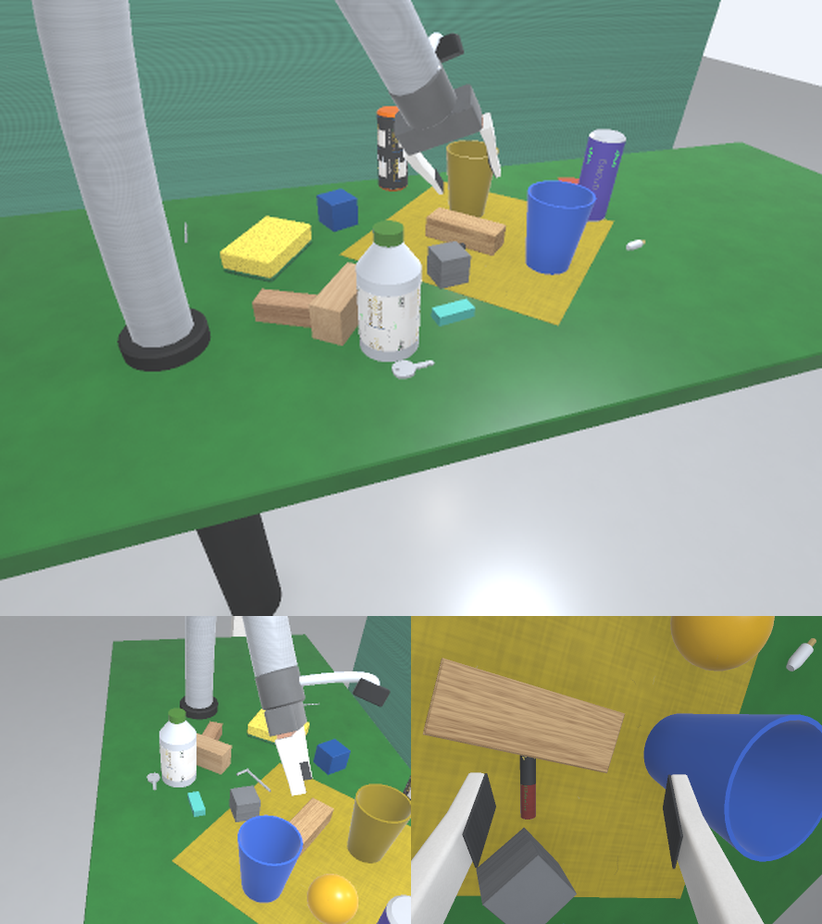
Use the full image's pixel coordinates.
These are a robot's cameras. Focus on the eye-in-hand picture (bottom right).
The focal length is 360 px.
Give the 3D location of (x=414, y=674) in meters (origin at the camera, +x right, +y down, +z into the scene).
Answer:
(-0.116, -0.055, 0.199)

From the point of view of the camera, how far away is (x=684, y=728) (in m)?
0.242

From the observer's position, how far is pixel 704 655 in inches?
8.98

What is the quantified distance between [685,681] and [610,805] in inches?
4.48

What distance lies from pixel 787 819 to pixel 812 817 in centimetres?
1.4

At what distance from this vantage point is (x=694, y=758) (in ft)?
0.709

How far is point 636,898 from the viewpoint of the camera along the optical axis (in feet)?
1.045

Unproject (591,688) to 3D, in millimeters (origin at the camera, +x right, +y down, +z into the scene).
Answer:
(-17, -57, 248)

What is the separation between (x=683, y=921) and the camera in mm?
352

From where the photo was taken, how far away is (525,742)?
204 millimetres

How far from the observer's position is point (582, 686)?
0.245 metres

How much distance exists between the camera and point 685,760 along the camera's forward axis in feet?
0.736

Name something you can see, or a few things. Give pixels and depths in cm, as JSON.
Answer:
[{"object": "battery", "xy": [528, 787], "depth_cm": 23.6}, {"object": "plug", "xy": [801, 655], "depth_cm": 31.5}, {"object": "ball", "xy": [722, 619], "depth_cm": 21.0}, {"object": "cup", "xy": [763, 781], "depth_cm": 25.9}, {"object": "block", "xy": [520, 719], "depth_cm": 19.9}]
